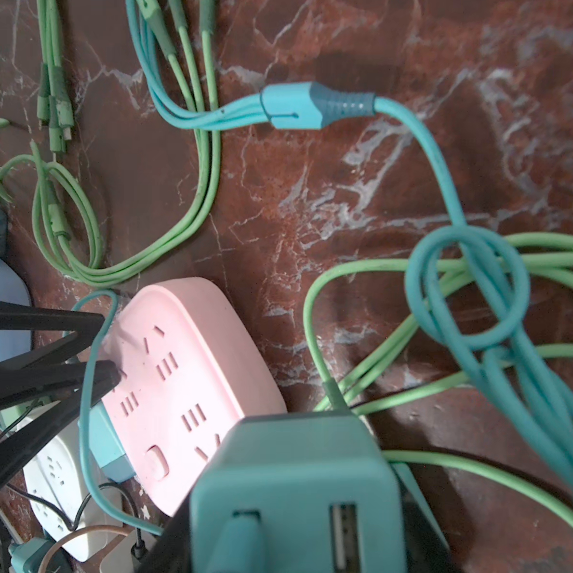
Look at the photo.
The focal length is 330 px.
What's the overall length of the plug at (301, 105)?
close to 4.1 centimetres
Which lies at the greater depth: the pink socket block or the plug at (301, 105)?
I think the pink socket block.
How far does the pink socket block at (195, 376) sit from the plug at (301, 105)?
I get 10.9 centimetres.
